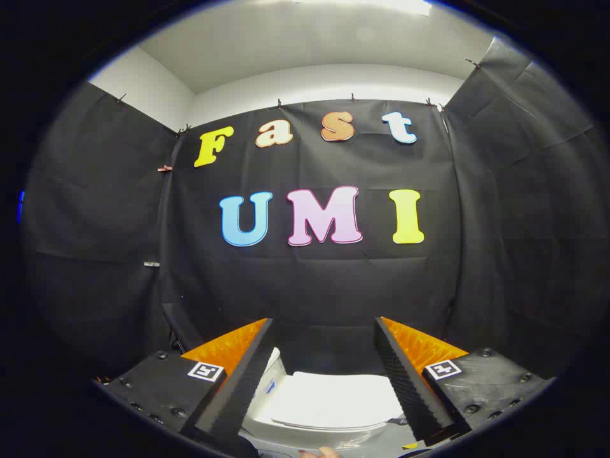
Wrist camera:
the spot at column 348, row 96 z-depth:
48.3 in.
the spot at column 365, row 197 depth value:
38.4 in.
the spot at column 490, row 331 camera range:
21.0 in.
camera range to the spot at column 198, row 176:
47.3 in.
